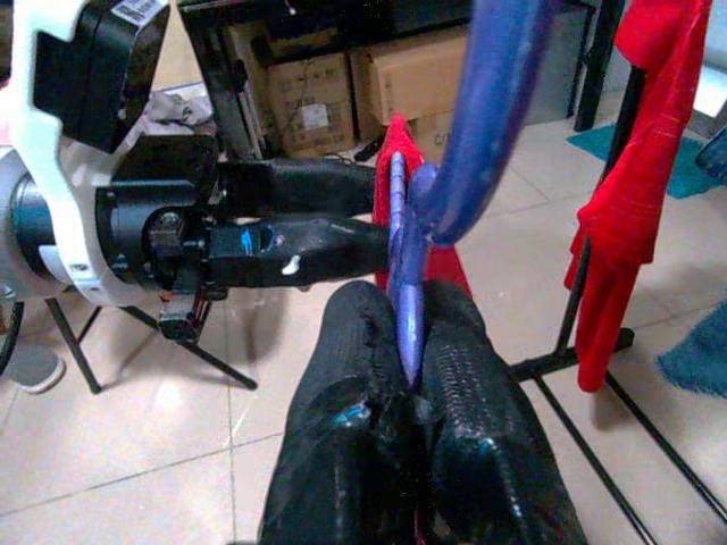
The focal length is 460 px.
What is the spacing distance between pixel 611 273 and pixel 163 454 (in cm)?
90.5

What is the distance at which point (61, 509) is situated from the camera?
2.943ft

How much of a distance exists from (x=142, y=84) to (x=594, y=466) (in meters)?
0.954

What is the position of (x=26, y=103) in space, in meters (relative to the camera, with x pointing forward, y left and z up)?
(0.126, 0.092, 0.045)

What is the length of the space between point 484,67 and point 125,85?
111 millimetres

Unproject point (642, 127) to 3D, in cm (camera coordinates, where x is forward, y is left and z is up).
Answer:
(53.2, -33.0, 16.2)

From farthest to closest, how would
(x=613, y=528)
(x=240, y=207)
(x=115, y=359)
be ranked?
1. (x=115, y=359)
2. (x=613, y=528)
3. (x=240, y=207)

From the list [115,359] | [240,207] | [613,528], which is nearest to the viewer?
[240,207]

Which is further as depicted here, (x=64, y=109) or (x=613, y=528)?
(x=613, y=528)

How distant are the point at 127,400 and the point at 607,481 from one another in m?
0.987

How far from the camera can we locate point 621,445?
855mm

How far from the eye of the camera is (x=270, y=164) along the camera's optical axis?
0.197 metres

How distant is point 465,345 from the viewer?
69mm

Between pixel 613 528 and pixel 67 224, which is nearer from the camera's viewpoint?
pixel 67 224

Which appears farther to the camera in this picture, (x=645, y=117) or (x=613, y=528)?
(x=613, y=528)

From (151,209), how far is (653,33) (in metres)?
0.590

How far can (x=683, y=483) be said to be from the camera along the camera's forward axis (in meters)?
0.811

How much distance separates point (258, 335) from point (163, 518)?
0.405 meters

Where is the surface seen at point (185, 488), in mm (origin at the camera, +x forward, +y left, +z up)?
(895, 342, -437)

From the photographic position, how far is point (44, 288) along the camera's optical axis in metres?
0.178

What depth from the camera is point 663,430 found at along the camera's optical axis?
86.5 centimetres

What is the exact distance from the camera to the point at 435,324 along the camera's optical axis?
0.245 feet

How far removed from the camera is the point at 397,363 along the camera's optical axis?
68 mm
